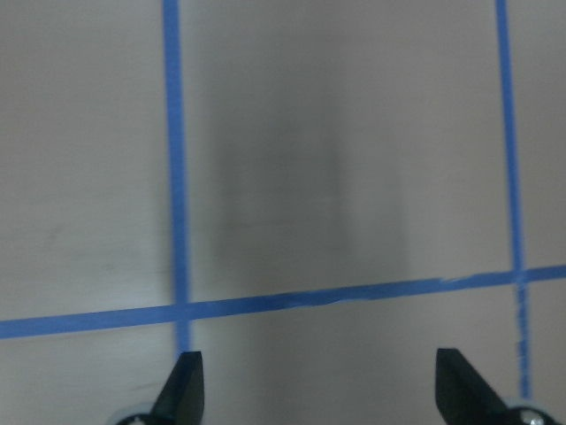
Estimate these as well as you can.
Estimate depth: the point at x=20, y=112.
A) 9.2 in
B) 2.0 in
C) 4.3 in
A)
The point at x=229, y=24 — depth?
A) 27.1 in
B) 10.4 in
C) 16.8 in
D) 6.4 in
B)
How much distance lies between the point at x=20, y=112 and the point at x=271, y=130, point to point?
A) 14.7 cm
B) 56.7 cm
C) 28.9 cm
A)
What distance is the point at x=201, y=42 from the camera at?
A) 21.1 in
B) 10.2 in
B)
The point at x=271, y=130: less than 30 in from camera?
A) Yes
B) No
A)
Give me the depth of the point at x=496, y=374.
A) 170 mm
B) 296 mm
B)
